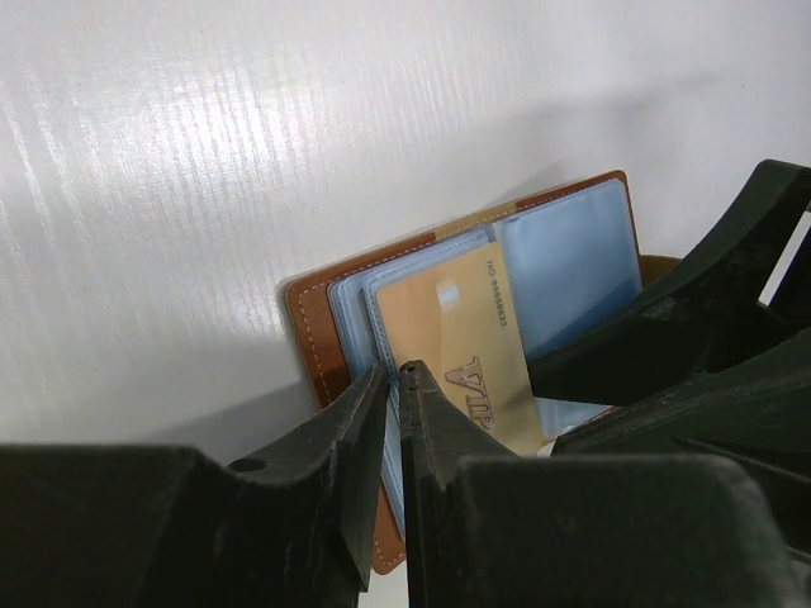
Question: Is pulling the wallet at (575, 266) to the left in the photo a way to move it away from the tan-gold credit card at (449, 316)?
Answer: no

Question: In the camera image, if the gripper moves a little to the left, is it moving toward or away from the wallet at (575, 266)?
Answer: away from

